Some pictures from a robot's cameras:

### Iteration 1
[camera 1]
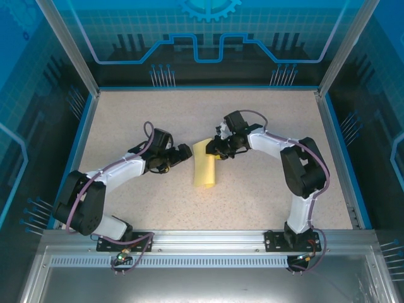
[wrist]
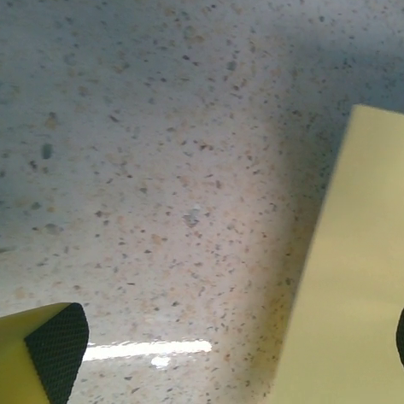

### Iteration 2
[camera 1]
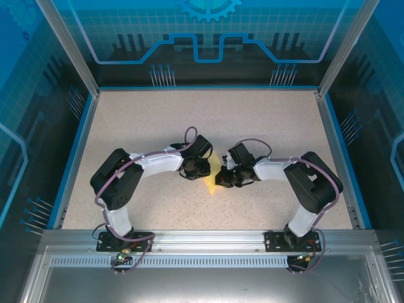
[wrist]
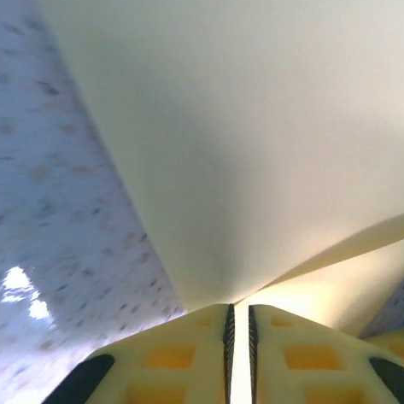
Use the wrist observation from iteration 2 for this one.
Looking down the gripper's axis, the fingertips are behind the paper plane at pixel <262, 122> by 2.2 cm.
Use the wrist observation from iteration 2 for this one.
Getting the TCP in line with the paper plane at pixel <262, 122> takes 0.5 cm to the right and 5.0 cm up.
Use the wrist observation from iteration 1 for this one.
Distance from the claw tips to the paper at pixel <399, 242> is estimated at 8.3 cm.
